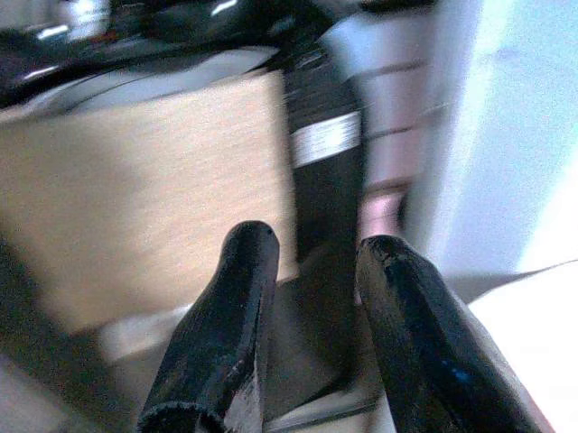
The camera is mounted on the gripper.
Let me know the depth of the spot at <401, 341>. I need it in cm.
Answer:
6.9 centimetres.
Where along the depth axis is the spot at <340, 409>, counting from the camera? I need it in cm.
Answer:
88.4 centimetres.
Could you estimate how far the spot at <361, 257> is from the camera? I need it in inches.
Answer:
4.0 inches.
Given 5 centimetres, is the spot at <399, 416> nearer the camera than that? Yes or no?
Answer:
No.
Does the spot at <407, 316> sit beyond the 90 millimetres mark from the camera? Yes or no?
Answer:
No.
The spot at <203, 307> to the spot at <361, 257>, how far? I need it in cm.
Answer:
4.9 centimetres.
